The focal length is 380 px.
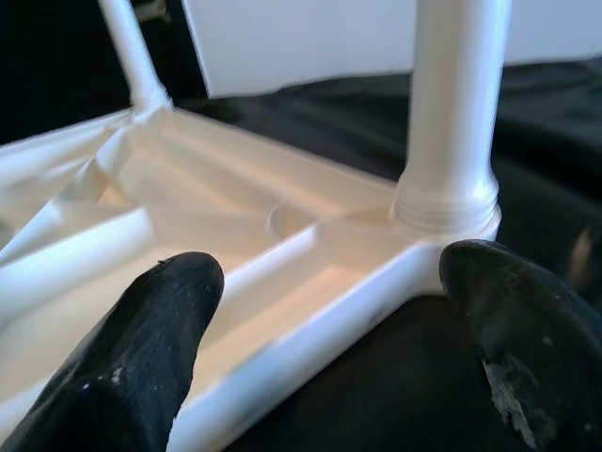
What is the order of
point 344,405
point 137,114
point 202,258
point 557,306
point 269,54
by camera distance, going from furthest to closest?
point 269,54
point 137,114
point 344,405
point 202,258
point 557,306

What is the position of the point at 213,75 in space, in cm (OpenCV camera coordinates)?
(-16.9, -27.7, 71.9)

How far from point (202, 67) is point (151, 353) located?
745 mm

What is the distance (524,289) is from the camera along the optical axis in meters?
0.07

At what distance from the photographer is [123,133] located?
0.43 meters

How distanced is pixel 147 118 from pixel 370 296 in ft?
1.33

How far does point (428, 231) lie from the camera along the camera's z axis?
17.7cm

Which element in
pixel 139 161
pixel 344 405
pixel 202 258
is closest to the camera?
pixel 202 258

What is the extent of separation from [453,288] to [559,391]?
34mm

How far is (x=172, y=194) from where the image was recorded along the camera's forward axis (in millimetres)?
297

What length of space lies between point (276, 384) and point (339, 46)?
0.58 meters

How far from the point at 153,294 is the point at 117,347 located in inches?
0.51

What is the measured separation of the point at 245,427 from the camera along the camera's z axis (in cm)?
14.6

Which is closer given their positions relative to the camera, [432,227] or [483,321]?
[483,321]

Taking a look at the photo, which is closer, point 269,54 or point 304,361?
point 304,361

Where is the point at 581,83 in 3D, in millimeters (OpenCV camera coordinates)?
(287, -140, 383)

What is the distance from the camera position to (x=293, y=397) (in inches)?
5.83

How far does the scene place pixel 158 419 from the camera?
0.06 meters

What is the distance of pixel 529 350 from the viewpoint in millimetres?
67

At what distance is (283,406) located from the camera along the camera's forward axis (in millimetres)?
146

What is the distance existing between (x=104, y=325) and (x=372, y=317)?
4.91 inches

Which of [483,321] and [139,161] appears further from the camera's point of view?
[139,161]

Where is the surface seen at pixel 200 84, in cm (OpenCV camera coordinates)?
(-19.6, -26.6, 73.3)
